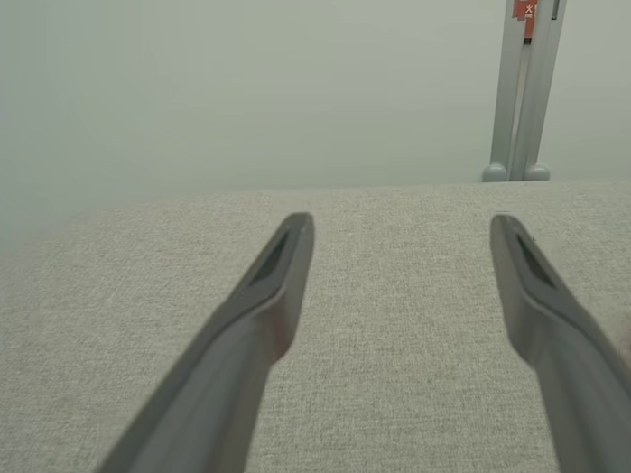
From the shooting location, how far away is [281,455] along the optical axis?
206 millimetres

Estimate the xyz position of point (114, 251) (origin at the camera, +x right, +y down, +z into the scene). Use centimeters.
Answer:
(-15.3, 1.1, 36.8)

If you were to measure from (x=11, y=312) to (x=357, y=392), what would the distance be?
9.63 inches

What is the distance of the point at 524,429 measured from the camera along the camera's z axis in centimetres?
19.4

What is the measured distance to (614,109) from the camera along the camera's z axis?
0.594 meters

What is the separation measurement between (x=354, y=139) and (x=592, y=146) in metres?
0.382

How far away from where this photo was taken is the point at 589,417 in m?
0.060

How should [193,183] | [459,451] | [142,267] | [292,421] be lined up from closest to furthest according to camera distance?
[459,451] < [292,421] < [142,267] < [193,183]

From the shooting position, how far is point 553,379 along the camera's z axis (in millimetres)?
70

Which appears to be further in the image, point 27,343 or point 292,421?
point 27,343

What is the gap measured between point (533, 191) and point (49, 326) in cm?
37.9

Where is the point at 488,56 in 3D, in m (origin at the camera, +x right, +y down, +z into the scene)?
(0.247, -0.259, 0.586)

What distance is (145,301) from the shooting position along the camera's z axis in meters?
0.308

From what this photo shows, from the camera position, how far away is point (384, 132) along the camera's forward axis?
0.672 metres

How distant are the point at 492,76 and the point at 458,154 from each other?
13.3cm

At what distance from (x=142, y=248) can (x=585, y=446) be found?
1.144 feet

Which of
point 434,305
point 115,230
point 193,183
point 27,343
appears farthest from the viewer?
point 193,183

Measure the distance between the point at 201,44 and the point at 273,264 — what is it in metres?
0.624

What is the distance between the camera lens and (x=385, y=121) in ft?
2.175

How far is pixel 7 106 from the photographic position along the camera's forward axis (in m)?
0.722

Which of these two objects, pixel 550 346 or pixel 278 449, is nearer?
pixel 550 346

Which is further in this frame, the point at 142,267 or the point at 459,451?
the point at 142,267

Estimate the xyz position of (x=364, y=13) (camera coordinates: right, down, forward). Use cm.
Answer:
(6.5, -30.5, 57.6)
